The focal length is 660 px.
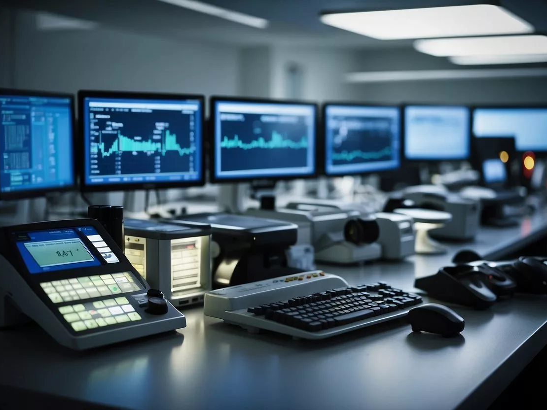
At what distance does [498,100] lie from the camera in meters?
9.07

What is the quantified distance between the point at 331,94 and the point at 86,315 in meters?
8.57

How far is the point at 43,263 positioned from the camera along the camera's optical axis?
123 cm

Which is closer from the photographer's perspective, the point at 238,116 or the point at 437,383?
the point at 437,383

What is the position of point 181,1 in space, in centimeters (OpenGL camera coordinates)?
(-63, 141, -460)

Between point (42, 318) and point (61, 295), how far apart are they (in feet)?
0.17

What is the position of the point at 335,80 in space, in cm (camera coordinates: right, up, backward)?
(88, 179, -953)

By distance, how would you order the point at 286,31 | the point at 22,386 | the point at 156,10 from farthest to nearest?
the point at 286,31
the point at 156,10
the point at 22,386

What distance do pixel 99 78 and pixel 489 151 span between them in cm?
399

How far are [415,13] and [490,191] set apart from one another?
5.01 ft

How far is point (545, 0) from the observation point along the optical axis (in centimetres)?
254

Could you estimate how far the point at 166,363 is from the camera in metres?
1.14

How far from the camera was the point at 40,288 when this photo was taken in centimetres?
118

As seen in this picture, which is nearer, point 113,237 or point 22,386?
point 22,386

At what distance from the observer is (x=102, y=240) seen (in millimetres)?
1360

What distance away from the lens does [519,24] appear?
257cm

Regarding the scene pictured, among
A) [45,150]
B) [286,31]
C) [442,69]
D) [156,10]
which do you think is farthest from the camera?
[442,69]

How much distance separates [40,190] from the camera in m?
1.88

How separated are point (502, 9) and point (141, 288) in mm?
1543

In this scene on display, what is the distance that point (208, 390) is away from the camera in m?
1.02

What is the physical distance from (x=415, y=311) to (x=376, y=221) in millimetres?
872

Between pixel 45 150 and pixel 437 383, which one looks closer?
pixel 437 383

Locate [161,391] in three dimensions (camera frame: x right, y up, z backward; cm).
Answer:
(-17, -28, -101)
